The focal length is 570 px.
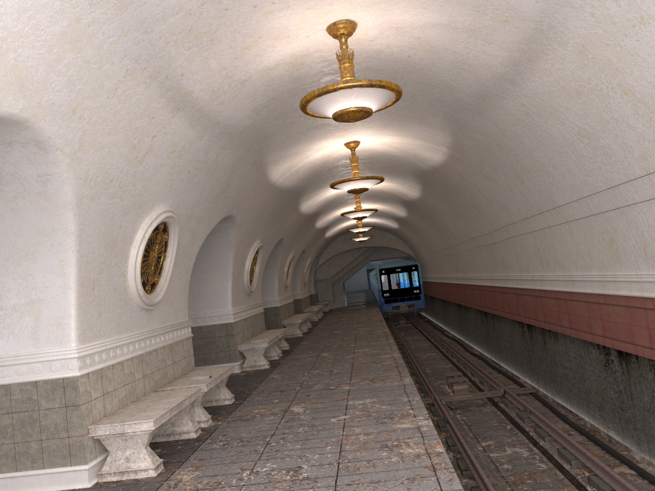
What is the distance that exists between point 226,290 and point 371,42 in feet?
21.0

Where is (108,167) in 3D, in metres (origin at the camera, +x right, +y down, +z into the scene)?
(-1.96, -0.70, 5.07)

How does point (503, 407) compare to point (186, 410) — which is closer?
point (186, 410)

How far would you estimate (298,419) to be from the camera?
21.6 feet

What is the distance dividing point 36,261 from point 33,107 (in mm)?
1745

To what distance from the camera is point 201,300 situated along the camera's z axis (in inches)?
437

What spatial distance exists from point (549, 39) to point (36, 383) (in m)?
5.49

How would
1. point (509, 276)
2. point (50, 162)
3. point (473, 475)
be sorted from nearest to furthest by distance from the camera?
point (50, 162) < point (473, 475) < point (509, 276)

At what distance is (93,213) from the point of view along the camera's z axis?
5.15 meters

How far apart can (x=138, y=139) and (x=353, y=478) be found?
11.6ft

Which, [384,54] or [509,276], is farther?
[509,276]

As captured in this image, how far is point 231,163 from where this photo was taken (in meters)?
7.98

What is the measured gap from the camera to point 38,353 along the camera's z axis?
508cm

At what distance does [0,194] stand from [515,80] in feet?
16.6

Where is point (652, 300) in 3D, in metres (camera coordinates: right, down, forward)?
(3.39, 0.57, 5.93)

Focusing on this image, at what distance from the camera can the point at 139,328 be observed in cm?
651

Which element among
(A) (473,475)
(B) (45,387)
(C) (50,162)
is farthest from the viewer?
(A) (473,475)

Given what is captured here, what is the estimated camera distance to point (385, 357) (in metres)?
10.7

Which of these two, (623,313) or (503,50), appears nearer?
(503,50)

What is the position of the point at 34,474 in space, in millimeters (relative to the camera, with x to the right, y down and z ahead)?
(-2592, 2026, 5013)

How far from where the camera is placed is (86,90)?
418 cm

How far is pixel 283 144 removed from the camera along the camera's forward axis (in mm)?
8927

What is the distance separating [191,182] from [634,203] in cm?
505
